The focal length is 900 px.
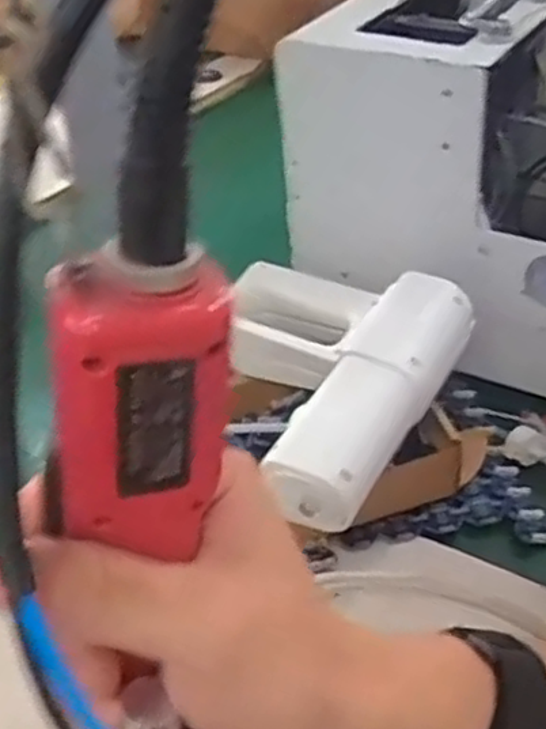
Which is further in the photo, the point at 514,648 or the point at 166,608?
the point at 514,648

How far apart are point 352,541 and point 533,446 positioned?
0.542 feet

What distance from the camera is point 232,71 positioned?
1.468 meters

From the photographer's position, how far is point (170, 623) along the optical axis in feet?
0.719

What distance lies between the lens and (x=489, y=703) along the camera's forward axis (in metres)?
0.286

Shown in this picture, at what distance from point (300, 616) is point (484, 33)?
531 millimetres

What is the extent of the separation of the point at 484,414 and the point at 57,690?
57.1 cm

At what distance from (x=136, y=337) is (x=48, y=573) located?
0.065 meters

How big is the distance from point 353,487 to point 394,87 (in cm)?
30.1

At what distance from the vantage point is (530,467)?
2.220 ft

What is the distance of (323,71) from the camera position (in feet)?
2.210

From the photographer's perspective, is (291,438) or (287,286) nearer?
(291,438)

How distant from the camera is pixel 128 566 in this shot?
220mm

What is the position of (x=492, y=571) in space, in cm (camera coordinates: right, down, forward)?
(14.8, 14.0, 60.0)

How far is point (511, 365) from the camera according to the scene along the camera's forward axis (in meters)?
0.761

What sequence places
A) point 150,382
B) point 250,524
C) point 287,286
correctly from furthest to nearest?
1. point 287,286
2. point 250,524
3. point 150,382

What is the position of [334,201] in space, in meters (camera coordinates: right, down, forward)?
(0.052, -0.136, 0.751)

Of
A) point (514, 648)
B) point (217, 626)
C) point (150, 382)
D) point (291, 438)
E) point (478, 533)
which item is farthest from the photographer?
point (478, 533)

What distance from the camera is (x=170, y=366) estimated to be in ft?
0.653

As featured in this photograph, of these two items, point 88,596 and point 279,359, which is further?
point 279,359

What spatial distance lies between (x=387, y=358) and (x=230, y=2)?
0.995 metres

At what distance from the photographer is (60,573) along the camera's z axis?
0.217 m

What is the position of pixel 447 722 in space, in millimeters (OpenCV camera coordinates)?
(54, 111, 277)
